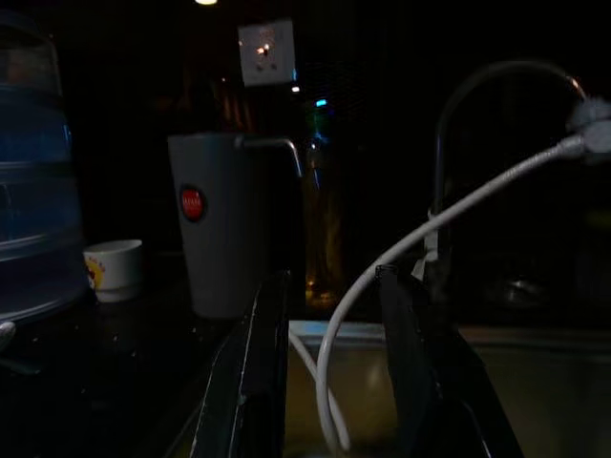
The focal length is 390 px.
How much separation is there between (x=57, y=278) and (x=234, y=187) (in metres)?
0.328

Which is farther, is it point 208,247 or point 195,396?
point 208,247

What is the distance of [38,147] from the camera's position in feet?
1.841

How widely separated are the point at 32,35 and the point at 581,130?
69.2cm

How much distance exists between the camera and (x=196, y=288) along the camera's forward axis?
1.703ft

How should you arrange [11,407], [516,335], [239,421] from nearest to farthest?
[239,421], [11,407], [516,335]

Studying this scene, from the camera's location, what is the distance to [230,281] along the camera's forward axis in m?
0.502

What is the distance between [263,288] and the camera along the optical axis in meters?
0.090

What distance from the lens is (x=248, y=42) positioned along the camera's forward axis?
1.878 feet

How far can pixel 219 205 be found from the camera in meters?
0.477

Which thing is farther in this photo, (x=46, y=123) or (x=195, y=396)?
(x=46, y=123)

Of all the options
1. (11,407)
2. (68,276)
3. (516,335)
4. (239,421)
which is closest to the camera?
(239,421)

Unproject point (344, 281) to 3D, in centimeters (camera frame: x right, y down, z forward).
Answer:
(5.9, 9.5, 55.6)

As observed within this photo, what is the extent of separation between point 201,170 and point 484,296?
0.420 m

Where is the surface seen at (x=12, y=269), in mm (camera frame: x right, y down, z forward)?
(-401, 74, 521)

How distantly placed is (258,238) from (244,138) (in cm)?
13.1

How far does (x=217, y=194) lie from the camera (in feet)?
1.554

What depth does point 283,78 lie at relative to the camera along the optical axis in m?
0.573

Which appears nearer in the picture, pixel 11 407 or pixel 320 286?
pixel 11 407

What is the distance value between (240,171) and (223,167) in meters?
0.020

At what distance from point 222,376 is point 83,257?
0.644 m

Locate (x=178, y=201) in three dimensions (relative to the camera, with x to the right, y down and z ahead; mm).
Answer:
(-165, -20, 499)

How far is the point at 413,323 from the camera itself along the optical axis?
0.259 ft
